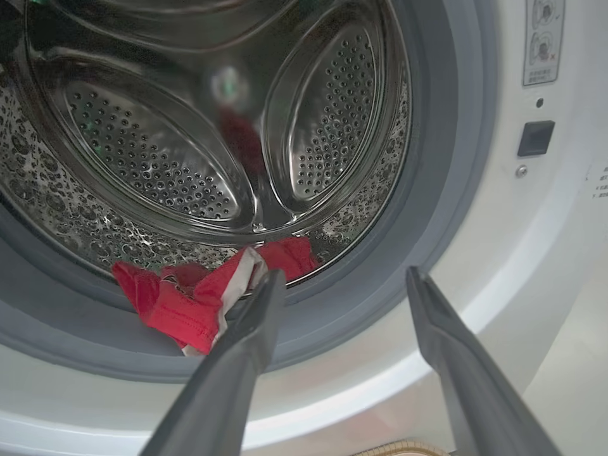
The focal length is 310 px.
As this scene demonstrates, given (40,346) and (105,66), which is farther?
(105,66)

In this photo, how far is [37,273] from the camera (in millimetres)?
203

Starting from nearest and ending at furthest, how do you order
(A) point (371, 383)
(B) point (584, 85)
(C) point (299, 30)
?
(B) point (584, 85), (A) point (371, 383), (C) point (299, 30)

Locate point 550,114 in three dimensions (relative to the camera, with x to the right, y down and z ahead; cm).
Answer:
(13.9, -6.4, 15.5)

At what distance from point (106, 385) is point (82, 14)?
0.379m

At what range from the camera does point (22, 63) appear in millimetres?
349

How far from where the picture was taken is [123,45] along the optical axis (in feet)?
1.217

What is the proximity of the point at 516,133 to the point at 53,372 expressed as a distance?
311 mm

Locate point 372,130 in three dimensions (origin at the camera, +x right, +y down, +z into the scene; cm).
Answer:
(10.4, -14.6, 45.2)

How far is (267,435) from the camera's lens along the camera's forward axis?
228 mm

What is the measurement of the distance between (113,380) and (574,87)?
328 millimetres

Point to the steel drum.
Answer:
(187, 139)

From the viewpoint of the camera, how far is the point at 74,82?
0.386m

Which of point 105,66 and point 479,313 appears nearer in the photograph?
point 479,313

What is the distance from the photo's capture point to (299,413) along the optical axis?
9.04 inches

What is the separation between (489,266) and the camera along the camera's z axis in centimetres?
18.0

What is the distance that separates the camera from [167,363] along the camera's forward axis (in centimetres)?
21.7

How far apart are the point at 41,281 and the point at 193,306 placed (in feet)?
0.298
